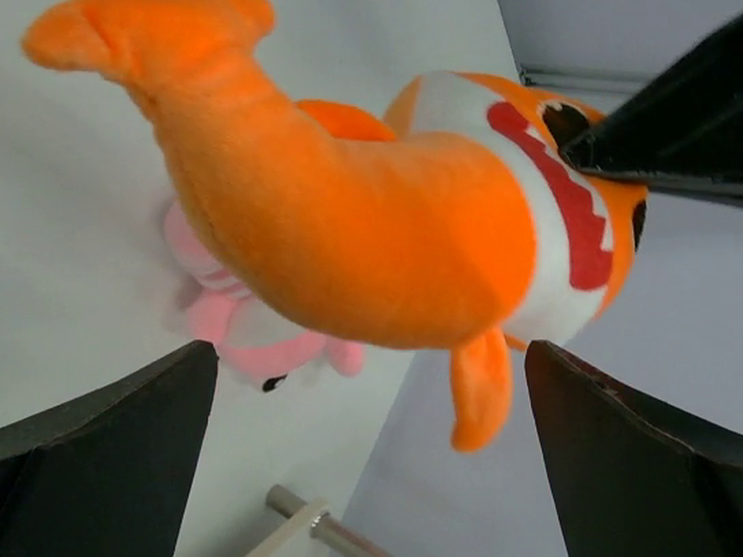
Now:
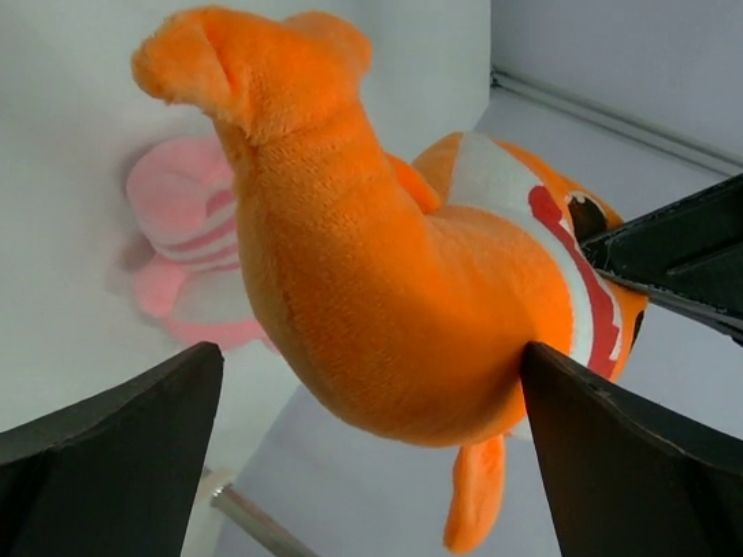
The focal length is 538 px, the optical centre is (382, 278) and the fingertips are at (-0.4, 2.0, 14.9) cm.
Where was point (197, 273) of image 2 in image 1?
[241, 299]
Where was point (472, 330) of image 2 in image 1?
[387, 221]
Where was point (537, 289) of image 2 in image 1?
[473, 185]
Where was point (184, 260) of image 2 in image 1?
[225, 288]
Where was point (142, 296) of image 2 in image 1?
[197, 329]
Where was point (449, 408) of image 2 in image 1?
[387, 297]
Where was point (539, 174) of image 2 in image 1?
[503, 92]
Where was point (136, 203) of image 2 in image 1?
[171, 240]
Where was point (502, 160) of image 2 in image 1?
[461, 87]
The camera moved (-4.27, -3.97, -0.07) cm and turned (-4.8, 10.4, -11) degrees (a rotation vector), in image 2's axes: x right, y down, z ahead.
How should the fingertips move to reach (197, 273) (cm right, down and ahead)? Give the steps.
In image 1: (241, 299)
Lens distortion: small
Corrected for the turn = (241, 299) rotated by (4.8, -10.4, 11) degrees = (133, 215)
Shift in x = 133 − 197 = -64 px
Pixels from centre = 133 − 382 = -249 px
Depth = (focal length × move right − pixels from centre × move ahead) / shift = (538 × (-4.27) − (-249) × (-0.07)) / (-64) = (-2297.26 − 17.43) / (-64) = -2314.69 / (-64) = 36.2 cm
Right of the camera = (x − centre x) × depth / focal length = (197 − 382) × 36.2 / 538 = -12.4 cm
Down from the camera = (y − centre y) × depth / focal length = (273 − 278) × 36.2 / 538 = -0.3 cm
From the fingertips = (right, down, depth) − fingertips = (-12.4, -0.3, 36.2) − (-0.4, 2.0, 14.9) = (-12.0, -2.3, 21.3) cm
Between the fingers? no
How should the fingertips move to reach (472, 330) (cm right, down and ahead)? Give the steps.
In image 1: (387, 221)
Lens distortion: small
Corrected for the turn = (387, 221) rotated by (4.8, -10.4, 11) degrees = (304, 167)
Shift in x = 304 − 472 = -168 px
Pixels from centre = 304 − 382 = -78 px
Depth = (focal length × move right − pixels from centre × move ahead) / shift = (538 × (-4.27) − (-78) × (-0.07)) / (-168) = (-2297.26 − 5.46) / (-168) = -2302.72 / (-168) = 13.7 cm
Right of the camera = (x − centre x) × depth / focal length = (472 − 382) × 13.7 / 538 = 2.3 cm
Down from the camera = (y − centre y) × depth / focal length = (330 − 278) × 13.7 / 538 = 1.3 cm
From the fingertips = (right, down, depth) − fingertips = (2.3, 1.3, 13.7) − (-0.4, 2.0, 14.9) = (2.7, -0.7, -1.2) cm
Between the fingers? maybe
